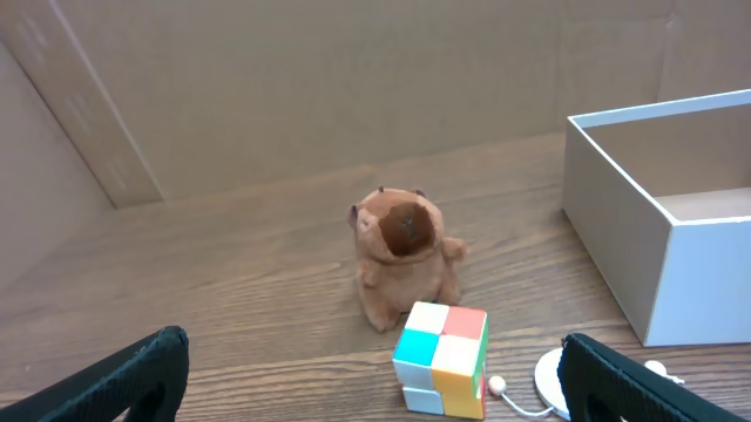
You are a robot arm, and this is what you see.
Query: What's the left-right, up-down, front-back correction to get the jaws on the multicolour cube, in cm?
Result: right by 4.0, then down by 10.3, then forward by 10.0
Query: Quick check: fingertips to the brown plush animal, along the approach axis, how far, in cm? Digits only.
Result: 16.5
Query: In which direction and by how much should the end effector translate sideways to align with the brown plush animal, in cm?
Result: right by 2.3
